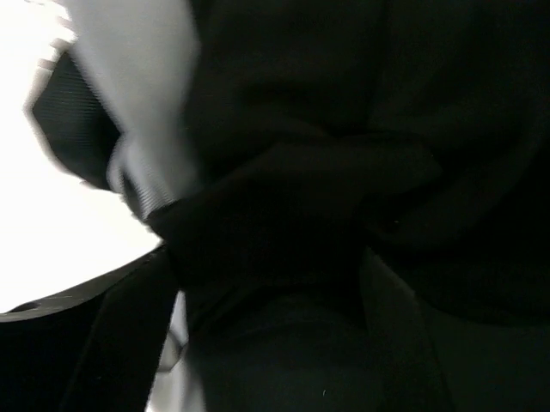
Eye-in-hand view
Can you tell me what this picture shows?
It is a dim, blurry close-up of dark, creased fabric, with a grey area and a bright white background at the left.
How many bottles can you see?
None
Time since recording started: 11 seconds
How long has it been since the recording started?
It has been 11 seconds since the recording started.
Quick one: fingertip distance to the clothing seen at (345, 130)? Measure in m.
about 0.062 meters
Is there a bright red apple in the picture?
No, there is no bright red apple in view.
